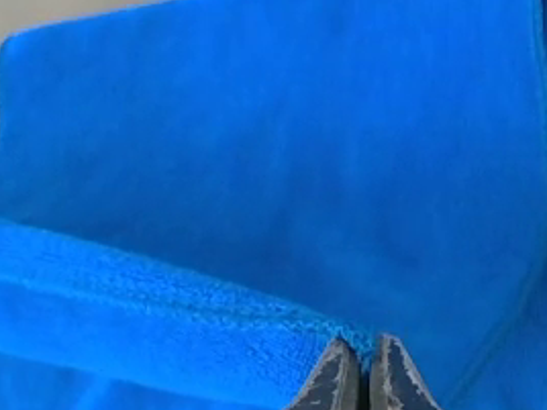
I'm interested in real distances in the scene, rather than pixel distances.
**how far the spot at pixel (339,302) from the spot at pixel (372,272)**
0.7 inches

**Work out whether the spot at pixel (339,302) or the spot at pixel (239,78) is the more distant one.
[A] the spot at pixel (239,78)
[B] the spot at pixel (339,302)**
A

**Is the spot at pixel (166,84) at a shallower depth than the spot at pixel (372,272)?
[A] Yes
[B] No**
B

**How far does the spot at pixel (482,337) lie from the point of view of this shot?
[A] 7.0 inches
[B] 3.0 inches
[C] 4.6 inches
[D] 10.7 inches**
D

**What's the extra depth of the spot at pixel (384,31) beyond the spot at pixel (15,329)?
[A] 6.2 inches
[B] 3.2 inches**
B

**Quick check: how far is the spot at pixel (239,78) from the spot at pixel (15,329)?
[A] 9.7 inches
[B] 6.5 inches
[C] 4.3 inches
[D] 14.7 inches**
B

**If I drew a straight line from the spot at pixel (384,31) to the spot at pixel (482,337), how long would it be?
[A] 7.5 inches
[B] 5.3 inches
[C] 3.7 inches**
B

